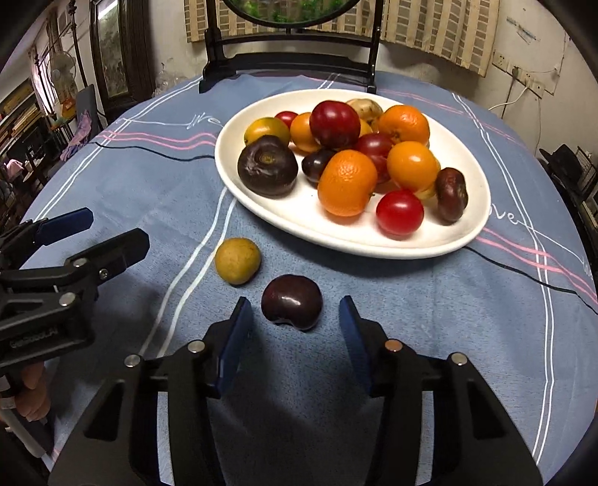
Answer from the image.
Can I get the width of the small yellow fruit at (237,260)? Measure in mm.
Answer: 26 mm
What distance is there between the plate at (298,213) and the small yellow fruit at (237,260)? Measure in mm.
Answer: 59 mm
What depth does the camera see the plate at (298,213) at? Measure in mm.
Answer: 163 mm
